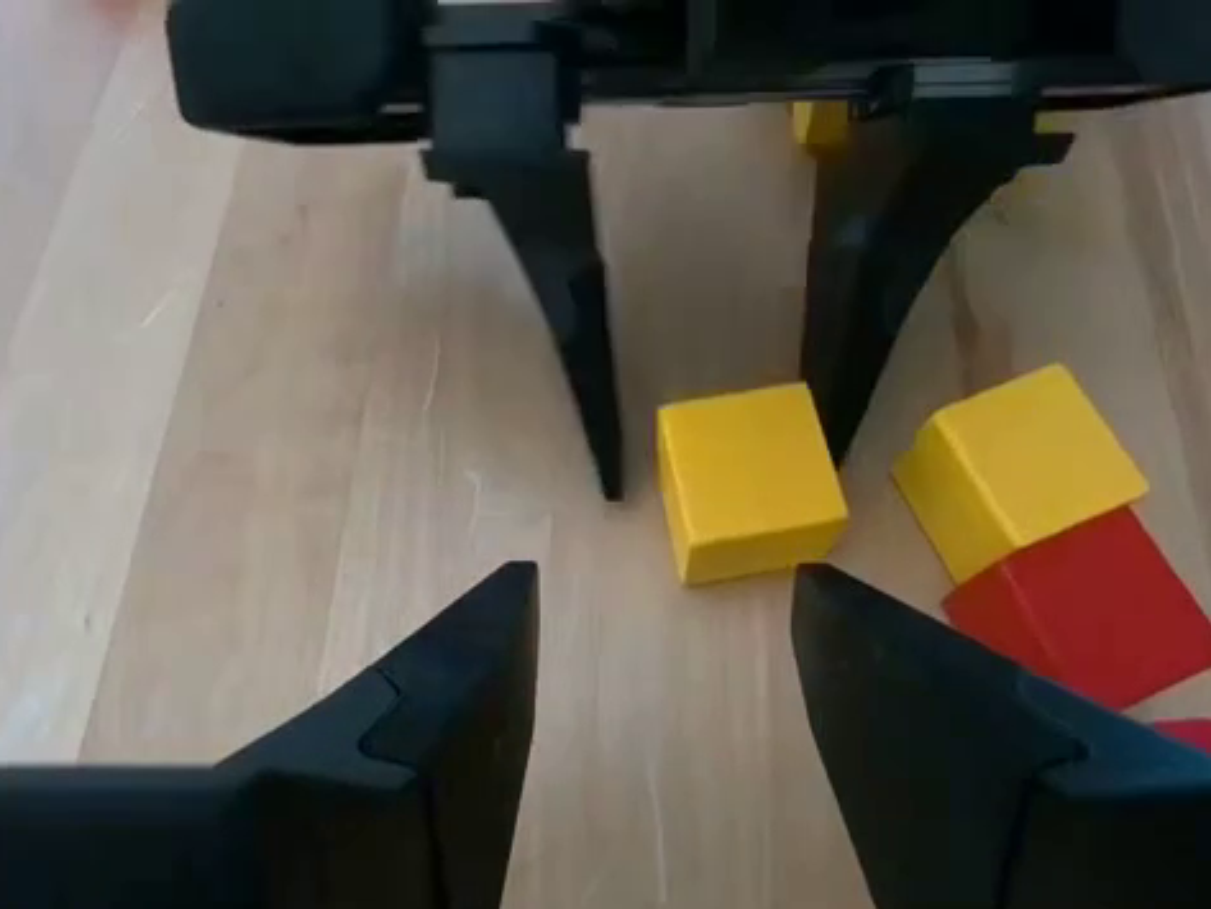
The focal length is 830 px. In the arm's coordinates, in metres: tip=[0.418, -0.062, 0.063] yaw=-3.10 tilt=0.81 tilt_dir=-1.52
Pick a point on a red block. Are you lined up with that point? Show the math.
Red block: at (1084, 610)
Where the gripper would land if lowered vertically: (639, 704)
Error right in the image ~ 0.078 m
Error up in the image ~ 0.011 m
Image right, in the arm's axes = (cos(yaw), sin(yaw)) = (cos(-3.10), sin(-3.10)) = (-0.999, -0.042)
Image up, in the arm's axes = (-sin(yaw), cos(yaw)) = (0.042, -0.999)
Move = error right * image right + error up * image up = 0.078 * (-0.999, -0.042) + 0.011 * (0.042, -0.999) = (-0.077, -0.014) m
Goal = tip + move = (0.418, -0.062) + (-0.077, -0.014) = (0.341, -0.076) m
Length of the move = sqrt((-0.077)**2 + (-0.014)**2) = 0.078 m
Lined up (within 0.02 m)? 0.078 >= 0.02, so no
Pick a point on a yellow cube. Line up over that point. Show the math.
Yellow cube: at (748, 472)
Where the gripper would land if lowered vertically: (639, 704)
Error right in the image ~ 0.020 m
Error up in the image ~ 0.037 m
Image right, in the arm's axes = (cos(yaw), sin(yaw)) = (cos(-3.10), sin(-3.10)) = (-0.999, -0.042)
Image up, in the arm's axes = (-sin(yaw), cos(yaw)) = (0.042, -0.999)
Move = error right * image right + error up * image up = 0.020 * (-0.999, -0.042) + 0.037 * (0.042, -0.999) = (-0.018, -0.038) m
Goal = tip + move = (0.418, -0.062) + (-0.018, -0.038) = (0.400, -0.100) m
Length of the move = sqrt((-0.018)**2 + (-0.038)**2) = 0.042 m
Lined up before the move (within 0.02 m)? 0.042 >= 0.02, so no
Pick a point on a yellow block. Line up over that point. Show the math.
Yellow block: at (1017, 469)
Where the gripper would land if lowered vertically: (639, 704)
Error right in the image ~ 0.070 m
Error up in the image ~ 0.037 m
Image right, in the arm's axes = (cos(yaw), sin(yaw)) = (cos(-3.10), sin(-3.10)) = (-0.999, -0.042)
Image up, in the arm's axes = (-sin(yaw), cos(yaw)) = (0.042, -0.999)
Move = error right * image right + error up * image up = 0.070 * (-0.999, -0.042) + 0.037 * (0.042, -0.999) = (-0.068, -0.040) m
Goal = tip + move = (0.418, -0.062) + (-0.068, -0.040) = (0.350, -0.102) m
Length of the move = sqrt((-0.068)**2 + (-0.040)**2) = 0.079 m
Lined up before the move (within 0.02 m)? 0.079 >= 0.02, so no
